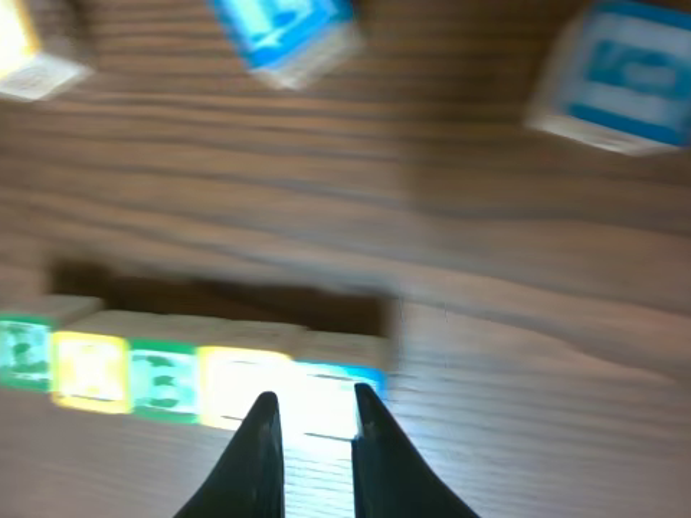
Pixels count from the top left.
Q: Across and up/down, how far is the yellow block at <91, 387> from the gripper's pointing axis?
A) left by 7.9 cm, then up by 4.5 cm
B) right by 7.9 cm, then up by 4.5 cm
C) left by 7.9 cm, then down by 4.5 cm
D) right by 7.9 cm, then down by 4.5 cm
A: C
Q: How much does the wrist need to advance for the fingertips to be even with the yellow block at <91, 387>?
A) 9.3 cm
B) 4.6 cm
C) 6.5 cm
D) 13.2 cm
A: C
